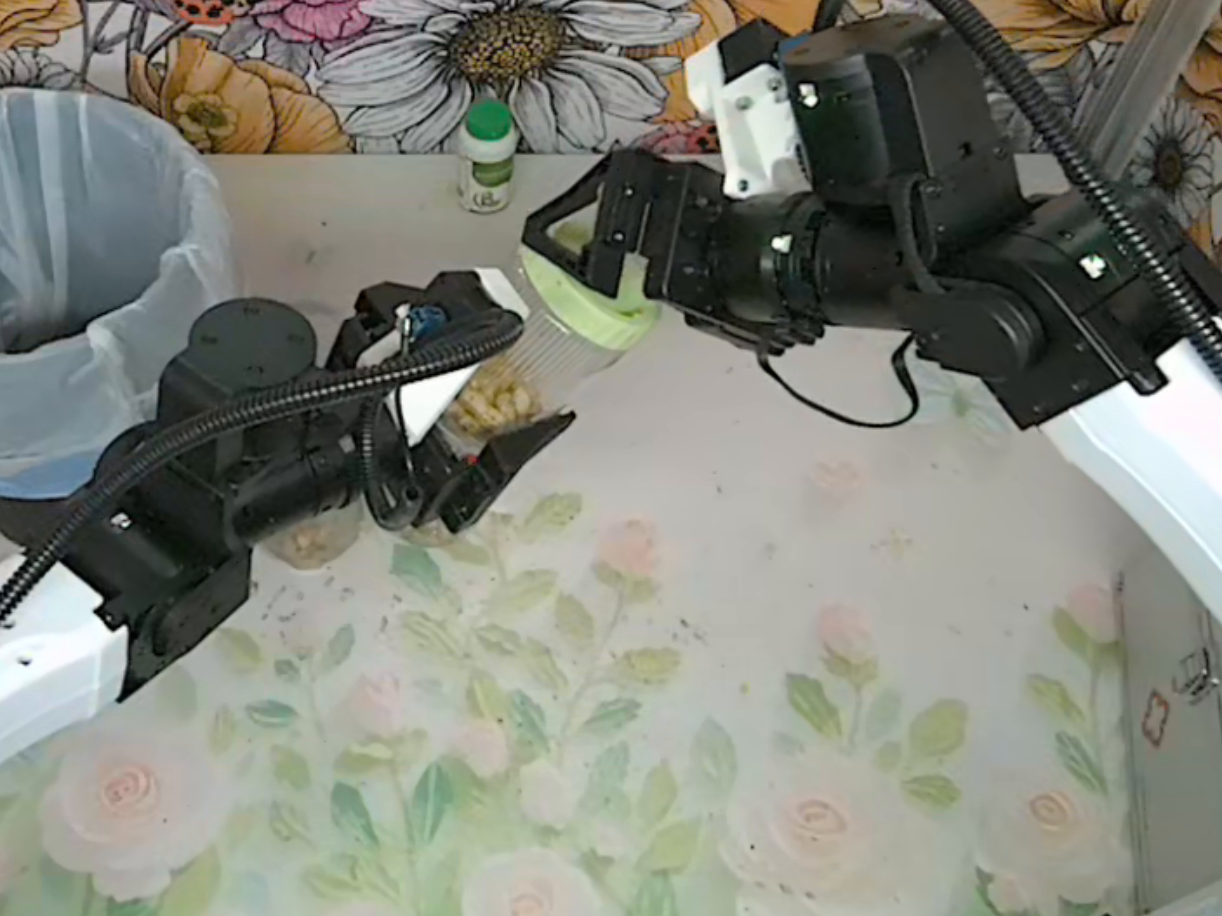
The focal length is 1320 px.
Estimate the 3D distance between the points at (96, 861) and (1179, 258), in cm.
71.6
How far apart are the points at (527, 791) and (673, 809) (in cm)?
9.6
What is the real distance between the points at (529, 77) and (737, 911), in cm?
70.3
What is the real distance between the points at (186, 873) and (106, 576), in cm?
37.5
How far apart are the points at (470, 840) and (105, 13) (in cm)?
72.6
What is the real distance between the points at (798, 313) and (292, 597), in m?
0.518
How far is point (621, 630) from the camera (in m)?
0.948
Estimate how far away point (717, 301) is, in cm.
59.8
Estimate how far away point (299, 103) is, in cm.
122.8
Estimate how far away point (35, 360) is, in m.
0.764
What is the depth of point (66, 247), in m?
0.985
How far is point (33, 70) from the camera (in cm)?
119.0
